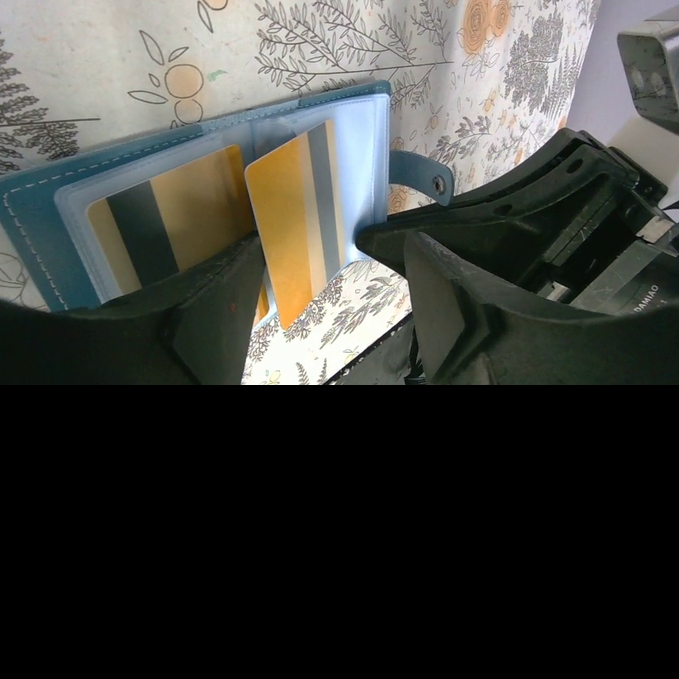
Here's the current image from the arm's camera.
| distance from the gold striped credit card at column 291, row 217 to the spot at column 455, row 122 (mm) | 173 |
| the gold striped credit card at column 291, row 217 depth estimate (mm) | 150 |
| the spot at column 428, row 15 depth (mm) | 204 |
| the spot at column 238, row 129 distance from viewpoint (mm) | 131 |
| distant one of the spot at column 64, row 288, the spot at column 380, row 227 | spot at column 380, row 227 |
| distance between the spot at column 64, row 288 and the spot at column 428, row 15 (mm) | 211 |
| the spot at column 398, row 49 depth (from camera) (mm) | 193 |
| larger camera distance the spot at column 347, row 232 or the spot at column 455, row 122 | spot at column 455, row 122 |
